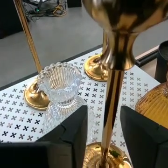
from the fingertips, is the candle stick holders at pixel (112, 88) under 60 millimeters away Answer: yes
